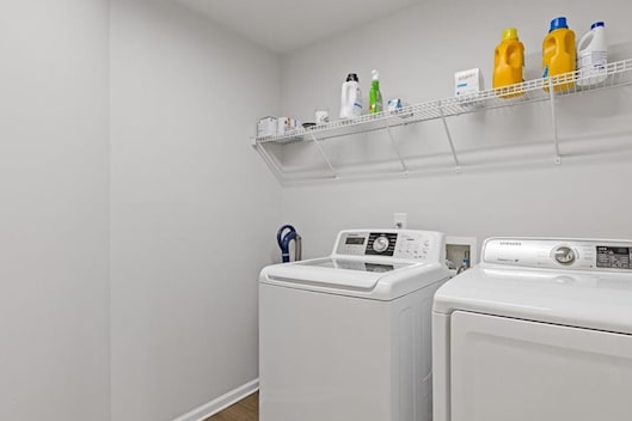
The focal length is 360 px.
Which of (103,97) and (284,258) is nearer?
(103,97)

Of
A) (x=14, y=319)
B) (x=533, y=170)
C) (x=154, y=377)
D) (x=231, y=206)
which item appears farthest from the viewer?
(x=231, y=206)

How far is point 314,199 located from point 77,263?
1497mm

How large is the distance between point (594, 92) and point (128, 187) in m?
2.33

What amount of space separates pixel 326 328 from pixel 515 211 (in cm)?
112

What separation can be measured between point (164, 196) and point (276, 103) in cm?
123

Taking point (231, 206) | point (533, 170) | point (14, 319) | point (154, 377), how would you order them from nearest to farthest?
point (14, 319), point (533, 170), point (154, 377), point (231, 206)

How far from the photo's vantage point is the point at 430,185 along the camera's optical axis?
208 centimetres

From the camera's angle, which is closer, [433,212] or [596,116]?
[596,116]

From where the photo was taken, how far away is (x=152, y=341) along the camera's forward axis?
2052 mm

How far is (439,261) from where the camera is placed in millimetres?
1752

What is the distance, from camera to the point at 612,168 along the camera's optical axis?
153cm

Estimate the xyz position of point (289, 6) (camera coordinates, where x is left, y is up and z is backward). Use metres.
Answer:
(0.16, 1.26, -2.21)

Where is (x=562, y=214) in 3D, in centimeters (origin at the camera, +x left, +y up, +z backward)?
(-116, -2, -164)

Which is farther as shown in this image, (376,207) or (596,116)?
(376,207)

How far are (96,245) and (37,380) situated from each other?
1.94ft

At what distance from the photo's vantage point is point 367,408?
4.44 ft

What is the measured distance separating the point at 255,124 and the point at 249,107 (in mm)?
133

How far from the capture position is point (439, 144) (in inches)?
80.6

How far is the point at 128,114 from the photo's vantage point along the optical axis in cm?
195

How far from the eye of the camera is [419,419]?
4.80ft

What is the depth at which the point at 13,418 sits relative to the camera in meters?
1.36

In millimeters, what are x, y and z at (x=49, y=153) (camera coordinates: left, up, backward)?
(1085, 232, -1514)
